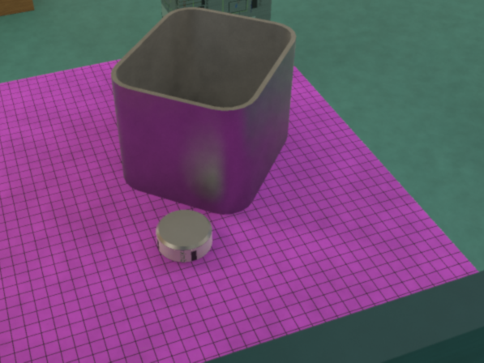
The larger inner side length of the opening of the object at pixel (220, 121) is 0.261 m.
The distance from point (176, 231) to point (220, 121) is 0.180 m.
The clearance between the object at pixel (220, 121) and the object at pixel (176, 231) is 0.036 m.
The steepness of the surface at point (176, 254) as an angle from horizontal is 90 deg.
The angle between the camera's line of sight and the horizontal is 42 deg.
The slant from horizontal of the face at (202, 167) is 90 deg.
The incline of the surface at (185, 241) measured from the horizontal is 0 deg.
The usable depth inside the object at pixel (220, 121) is 0.199 m.
